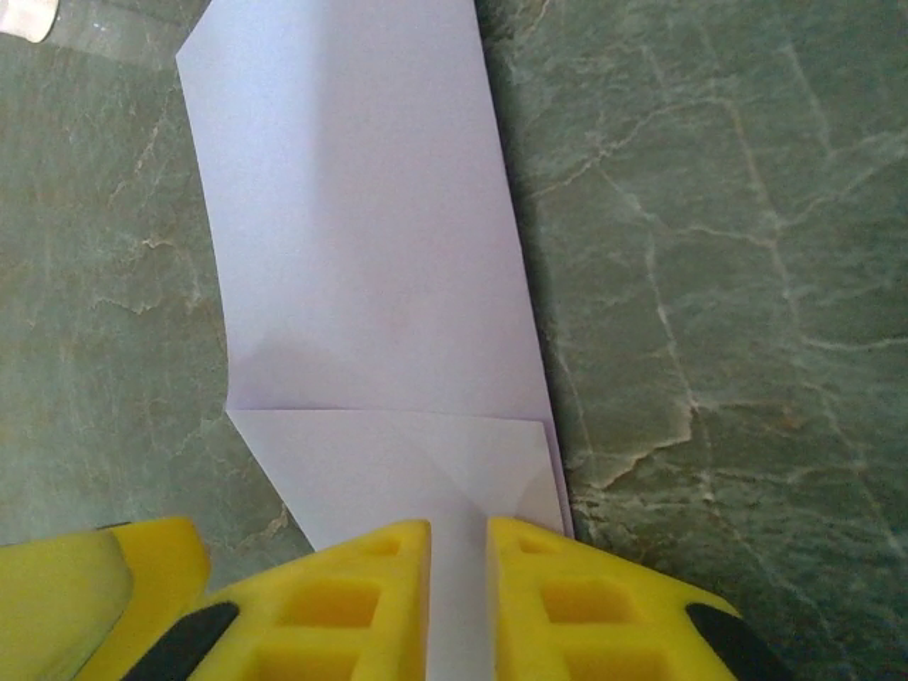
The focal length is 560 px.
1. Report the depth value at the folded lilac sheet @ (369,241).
That's 107 millimeters.
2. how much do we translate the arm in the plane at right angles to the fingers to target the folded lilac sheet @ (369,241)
Translate 18 millimeters to the left and 42 millimeters up.
